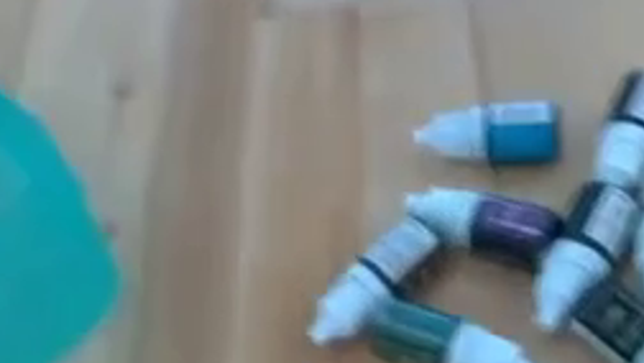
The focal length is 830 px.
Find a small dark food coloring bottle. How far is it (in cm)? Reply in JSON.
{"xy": [507, 228], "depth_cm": 24.5}
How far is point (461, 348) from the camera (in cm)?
22.6
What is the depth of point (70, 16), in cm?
38.0
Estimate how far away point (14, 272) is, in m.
0.238
